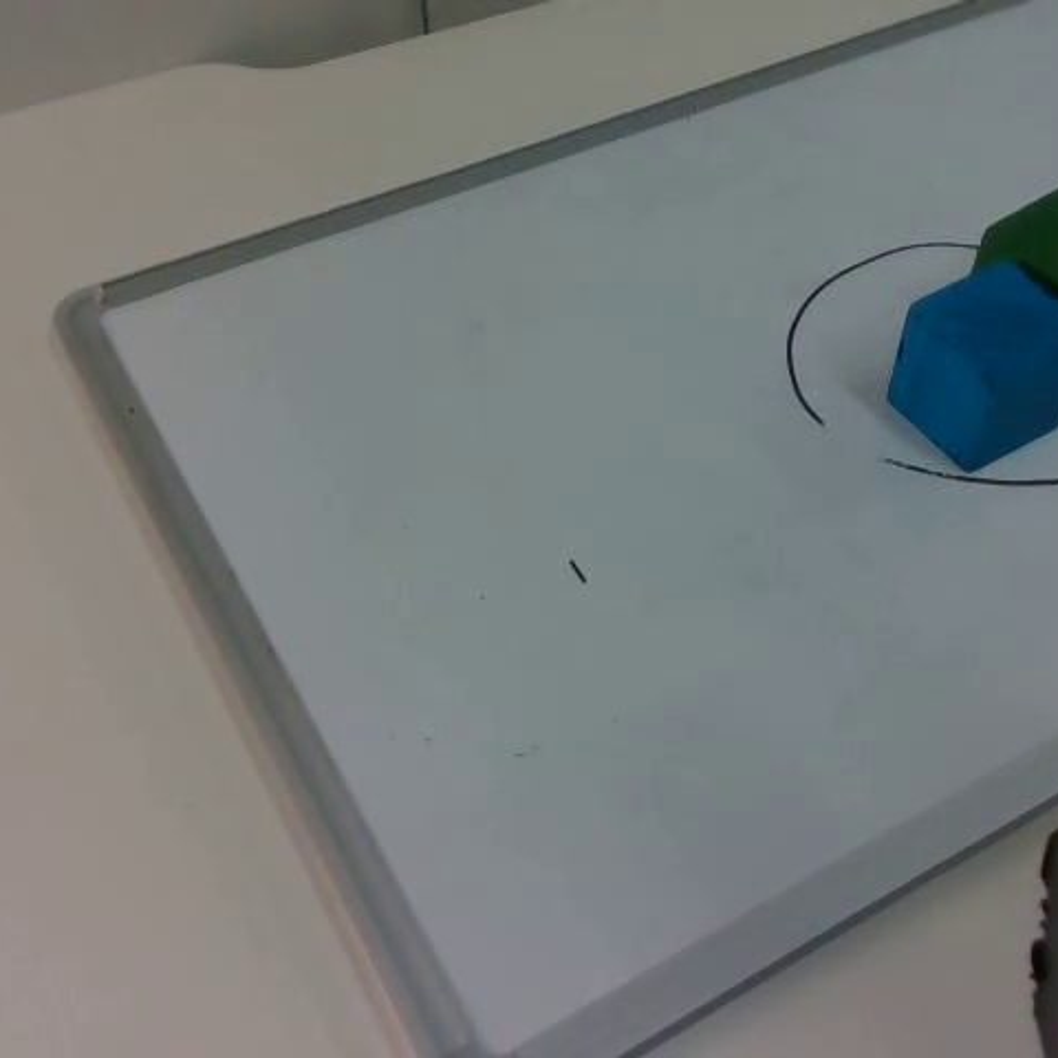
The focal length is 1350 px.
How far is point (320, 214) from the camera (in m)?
0.62
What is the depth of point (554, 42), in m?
0.72
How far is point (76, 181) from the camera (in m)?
0.63
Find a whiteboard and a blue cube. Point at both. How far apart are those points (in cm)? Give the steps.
Whiteboard: at (640, 677), depth ≈ 45.2 cm
Blue cube: at (997, 351), depth ≈ 48.1 cm
Difference across the image ≈ 17.0 cm
Depth difference = 48.1 - 45.2 = 2.9 cm
Distance = √(difference across the image² + depth difference²) = √(17.0² + 2.9²) = 17.2 cm
